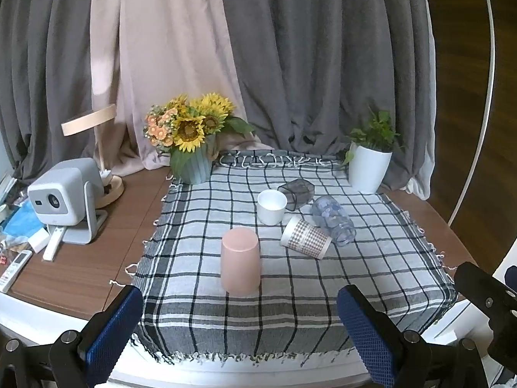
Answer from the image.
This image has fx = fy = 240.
Q: If you resized a life-size image of the houndstooth paper cup at (301, 237) to match the actual dimensions of the checked cloth at (189, 317), would you be enlarging it?
A: Yes
Q: Suppose a drawer is sized exactly for the white cup at (271, 204). Could the checked cloth at (189, 317) go in it?
A: No
Q: Would the NumPy slice img[:, :img.shape[1] // 2] include the white plant pot at (367, 165)?
A: No
